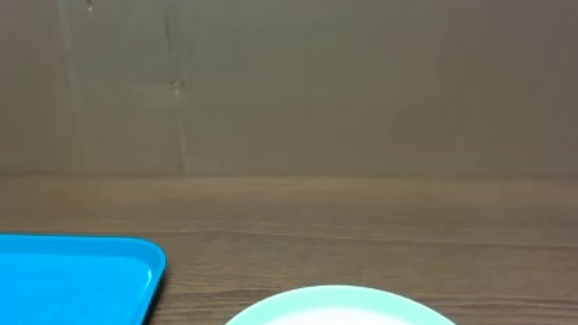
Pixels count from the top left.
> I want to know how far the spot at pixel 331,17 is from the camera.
approximately 56.7 cm
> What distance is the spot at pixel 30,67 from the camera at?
approximately 59.5 cm
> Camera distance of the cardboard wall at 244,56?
approximately 58.5 cm
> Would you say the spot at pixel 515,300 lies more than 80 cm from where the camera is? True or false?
false
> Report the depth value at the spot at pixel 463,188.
approximately 60.4 cm
